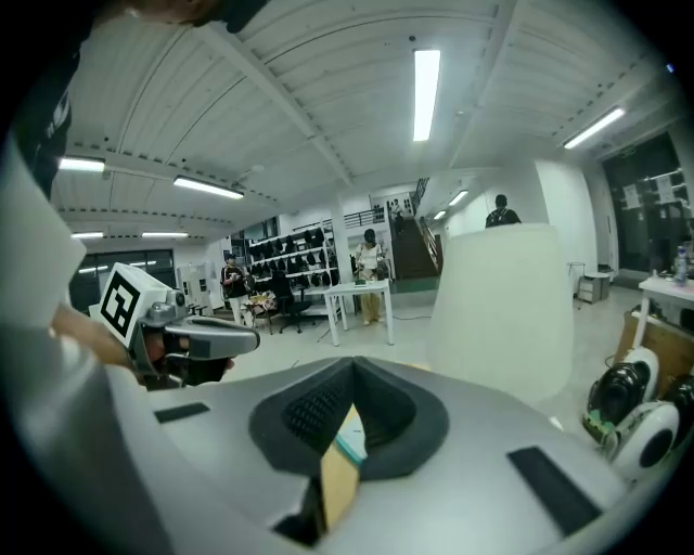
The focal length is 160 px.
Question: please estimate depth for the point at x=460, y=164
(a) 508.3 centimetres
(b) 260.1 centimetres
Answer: b

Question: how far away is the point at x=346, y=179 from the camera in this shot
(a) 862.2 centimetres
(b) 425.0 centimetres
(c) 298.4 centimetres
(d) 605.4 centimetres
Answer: c

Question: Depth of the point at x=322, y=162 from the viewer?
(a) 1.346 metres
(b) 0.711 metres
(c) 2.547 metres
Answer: c

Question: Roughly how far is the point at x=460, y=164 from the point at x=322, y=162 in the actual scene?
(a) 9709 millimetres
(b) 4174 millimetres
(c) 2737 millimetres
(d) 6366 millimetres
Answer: c

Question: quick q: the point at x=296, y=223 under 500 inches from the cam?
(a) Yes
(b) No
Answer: a

